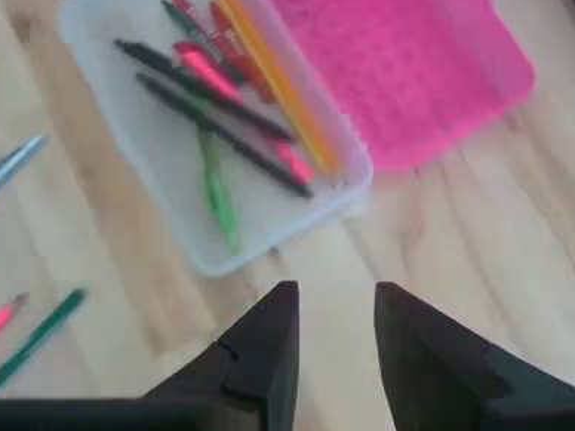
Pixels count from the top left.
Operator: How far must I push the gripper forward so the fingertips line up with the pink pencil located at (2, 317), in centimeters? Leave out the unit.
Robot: 17.8
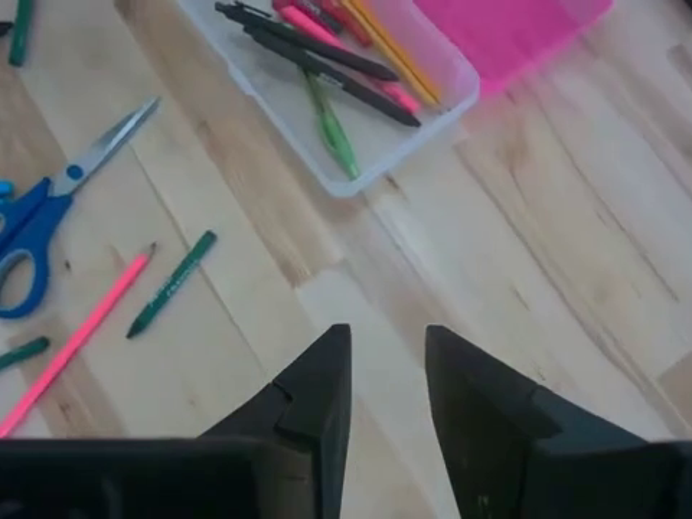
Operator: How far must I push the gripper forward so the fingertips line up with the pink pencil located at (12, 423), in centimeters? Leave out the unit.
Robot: 14.0
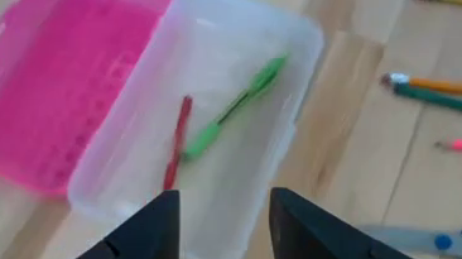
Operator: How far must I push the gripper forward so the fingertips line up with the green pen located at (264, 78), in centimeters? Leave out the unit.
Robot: 24.7
